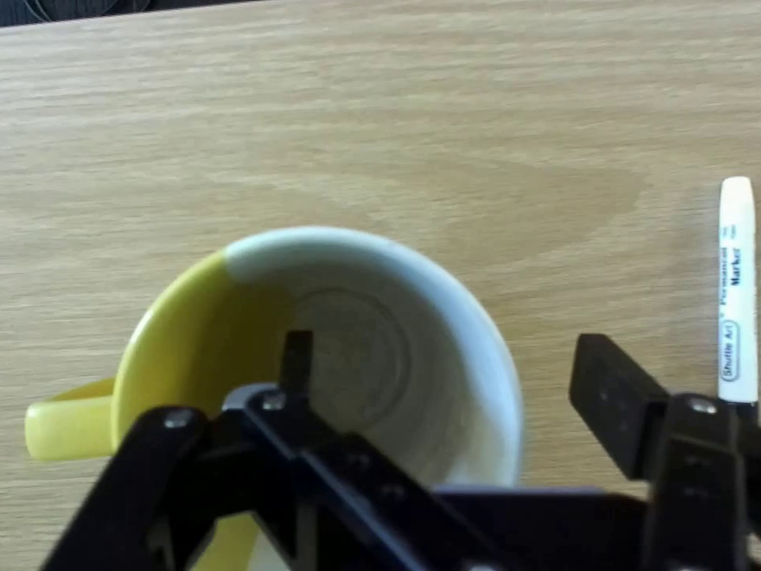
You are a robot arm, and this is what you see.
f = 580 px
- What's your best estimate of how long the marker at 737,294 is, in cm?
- 8.7 cm
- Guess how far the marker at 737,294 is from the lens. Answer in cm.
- 22.2 cm
